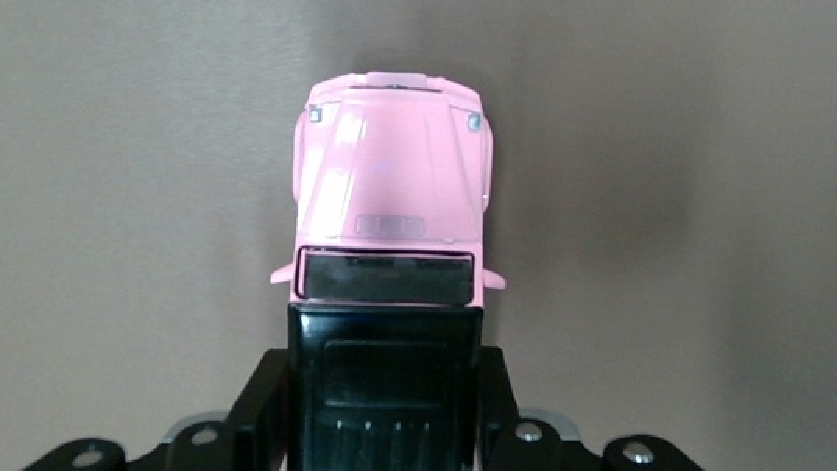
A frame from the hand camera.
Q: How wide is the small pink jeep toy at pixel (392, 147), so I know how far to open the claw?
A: 1.9 inches.
